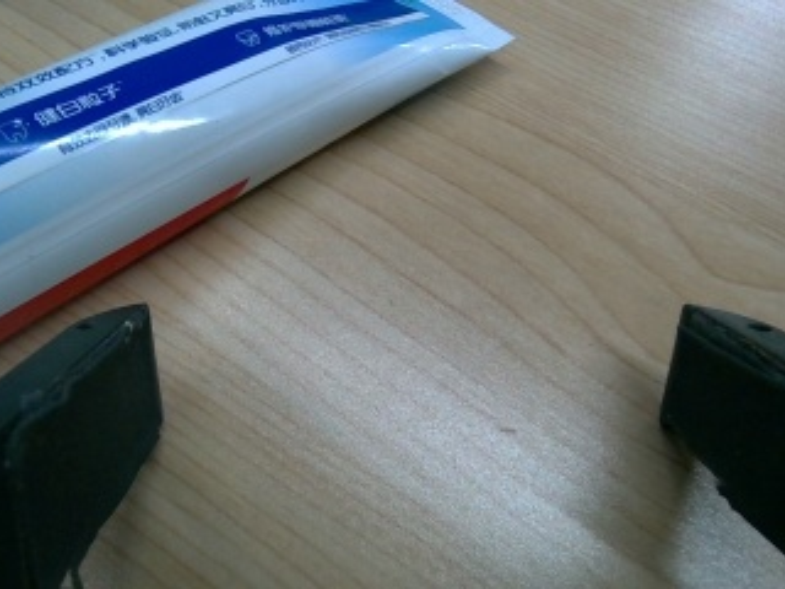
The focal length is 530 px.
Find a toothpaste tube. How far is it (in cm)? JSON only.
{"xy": [13, 197], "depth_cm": 8.8}
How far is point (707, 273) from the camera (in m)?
0.11
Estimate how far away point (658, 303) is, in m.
0.11
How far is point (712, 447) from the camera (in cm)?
7.6
